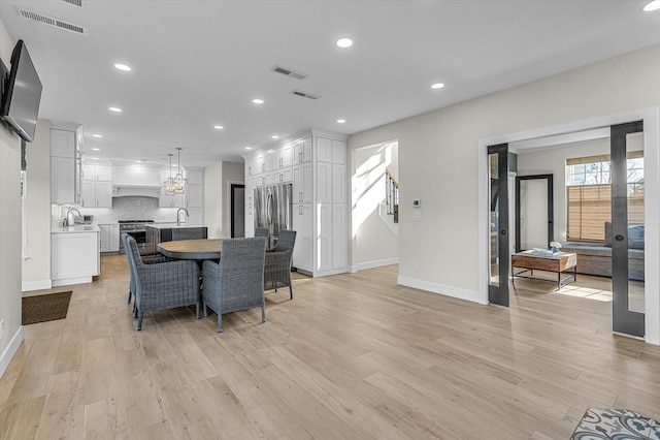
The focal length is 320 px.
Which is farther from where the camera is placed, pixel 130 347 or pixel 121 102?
pixel 121 102

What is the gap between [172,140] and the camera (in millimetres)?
6594

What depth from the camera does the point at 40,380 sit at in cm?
227

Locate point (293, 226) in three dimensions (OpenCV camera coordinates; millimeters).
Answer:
(-738, 135, 6375)

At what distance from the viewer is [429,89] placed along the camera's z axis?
3.91 meters

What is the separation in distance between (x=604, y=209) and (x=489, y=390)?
636cm

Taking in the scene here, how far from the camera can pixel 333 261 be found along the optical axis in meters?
6.11

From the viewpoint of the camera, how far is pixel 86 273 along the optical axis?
5.42m

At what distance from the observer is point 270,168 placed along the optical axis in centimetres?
712

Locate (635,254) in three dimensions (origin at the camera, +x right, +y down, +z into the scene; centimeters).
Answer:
(290, 33, 299)

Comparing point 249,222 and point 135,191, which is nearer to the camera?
point 249,222

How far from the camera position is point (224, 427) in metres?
1.78

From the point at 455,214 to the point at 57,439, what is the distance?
443 cm

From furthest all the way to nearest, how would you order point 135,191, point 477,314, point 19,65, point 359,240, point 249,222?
point 135,191, point 249,222, point 359,240, point 477,314, point 19,65

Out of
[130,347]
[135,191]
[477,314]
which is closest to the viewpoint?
[130,347]

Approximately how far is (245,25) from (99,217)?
9.03 metres

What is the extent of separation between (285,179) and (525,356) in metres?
5.12

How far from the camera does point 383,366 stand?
2473 millimetres

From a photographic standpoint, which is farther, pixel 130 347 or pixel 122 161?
pixel 122 161

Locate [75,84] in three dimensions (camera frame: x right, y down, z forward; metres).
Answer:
(-2.94, -1.57, 3.66)

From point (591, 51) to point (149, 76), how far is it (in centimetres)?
449

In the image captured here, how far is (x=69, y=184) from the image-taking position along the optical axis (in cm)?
530

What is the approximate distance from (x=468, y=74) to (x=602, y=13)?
1209mm
